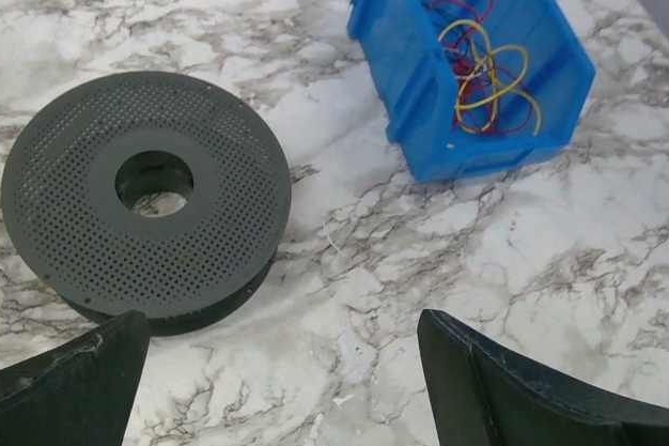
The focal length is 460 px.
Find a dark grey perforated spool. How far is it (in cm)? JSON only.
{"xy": [144, 133], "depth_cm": 34.4}
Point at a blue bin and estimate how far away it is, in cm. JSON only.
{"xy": [392, 26], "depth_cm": 43.0}
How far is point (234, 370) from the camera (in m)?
0.361
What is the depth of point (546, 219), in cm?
47.3
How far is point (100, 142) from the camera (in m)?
0.334
